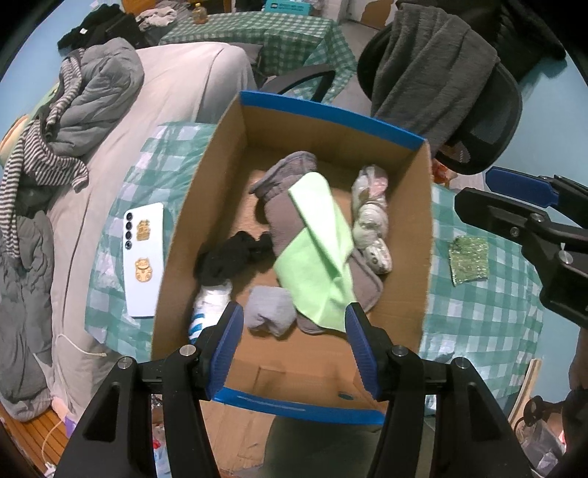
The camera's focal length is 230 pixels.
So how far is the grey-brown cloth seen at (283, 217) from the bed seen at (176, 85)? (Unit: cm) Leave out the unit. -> 84.6
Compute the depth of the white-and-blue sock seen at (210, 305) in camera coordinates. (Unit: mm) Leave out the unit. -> 227
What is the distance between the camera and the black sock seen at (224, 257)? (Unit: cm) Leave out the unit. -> 23.5
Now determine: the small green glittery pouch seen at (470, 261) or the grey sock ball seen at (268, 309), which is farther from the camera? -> small green glittery pouch
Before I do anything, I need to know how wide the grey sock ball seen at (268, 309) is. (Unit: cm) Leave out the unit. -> 5.7
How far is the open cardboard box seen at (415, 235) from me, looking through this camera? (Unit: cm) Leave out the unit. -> 21.1
